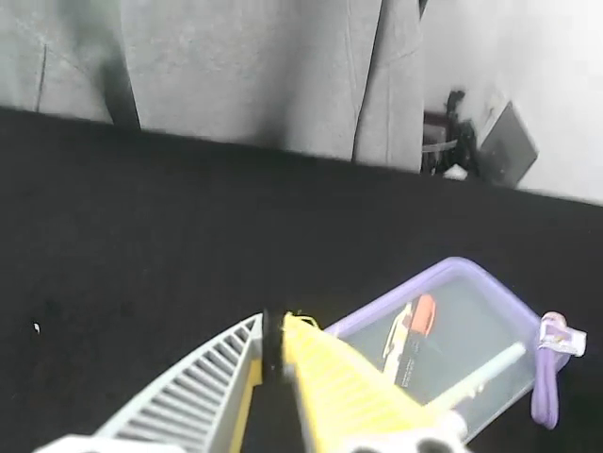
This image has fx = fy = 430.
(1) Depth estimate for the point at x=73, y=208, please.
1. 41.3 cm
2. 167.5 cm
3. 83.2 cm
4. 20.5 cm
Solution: 1
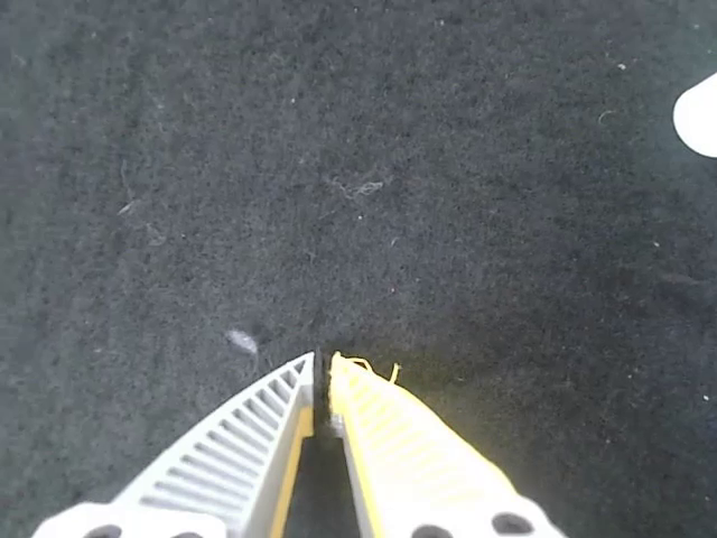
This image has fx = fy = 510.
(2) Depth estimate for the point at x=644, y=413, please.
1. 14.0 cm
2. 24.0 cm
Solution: 1
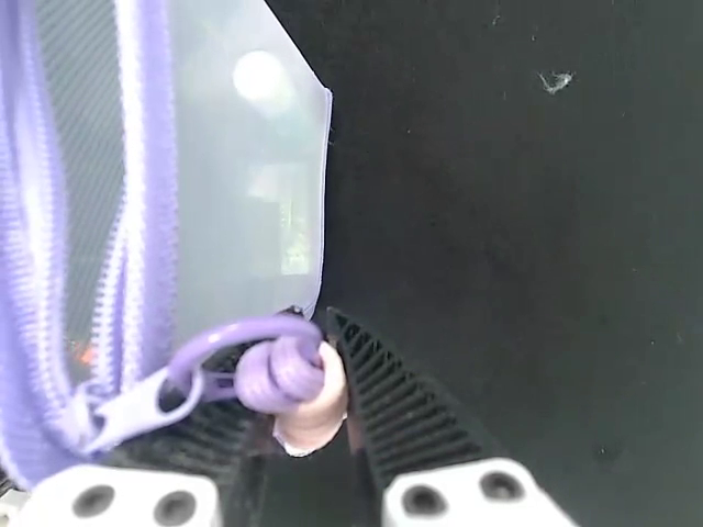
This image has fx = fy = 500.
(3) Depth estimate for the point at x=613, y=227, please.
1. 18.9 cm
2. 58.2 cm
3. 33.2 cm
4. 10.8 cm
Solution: 3
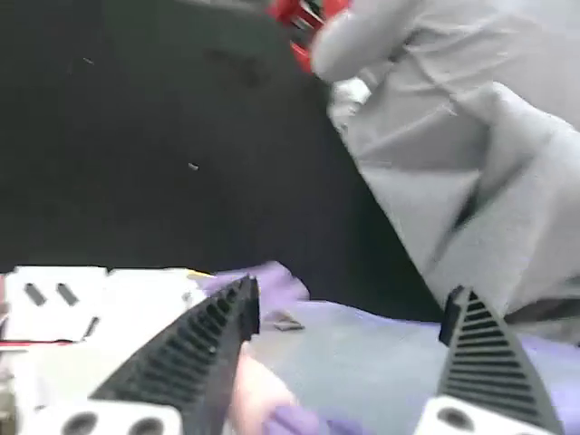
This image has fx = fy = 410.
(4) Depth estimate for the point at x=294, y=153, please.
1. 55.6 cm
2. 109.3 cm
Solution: 1
